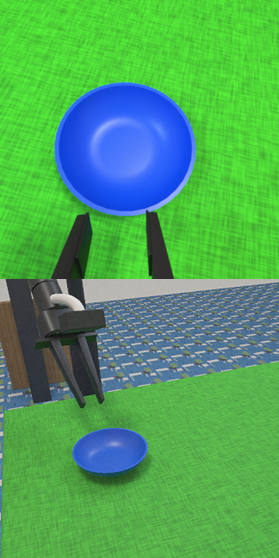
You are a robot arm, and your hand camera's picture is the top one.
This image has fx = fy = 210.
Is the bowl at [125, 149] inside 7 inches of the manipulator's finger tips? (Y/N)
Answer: Y
